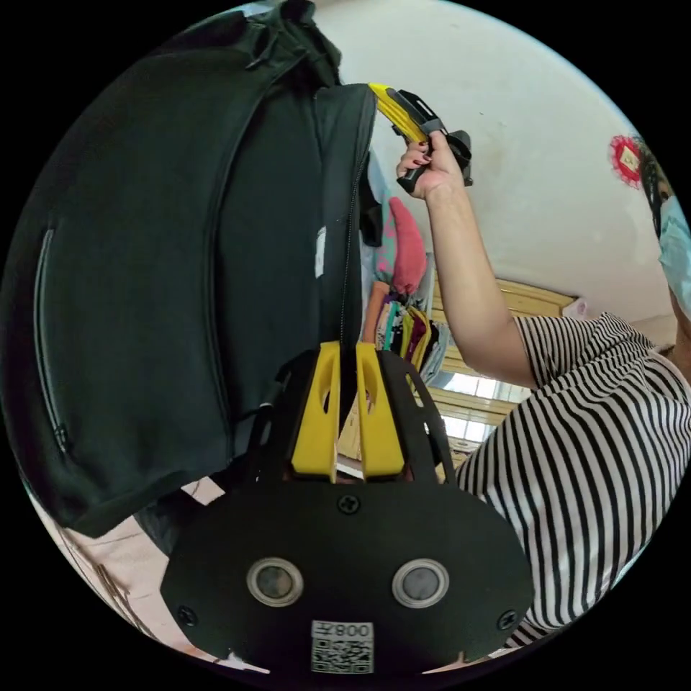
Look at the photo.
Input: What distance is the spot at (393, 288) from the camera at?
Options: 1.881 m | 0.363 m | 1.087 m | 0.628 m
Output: 0.628 m
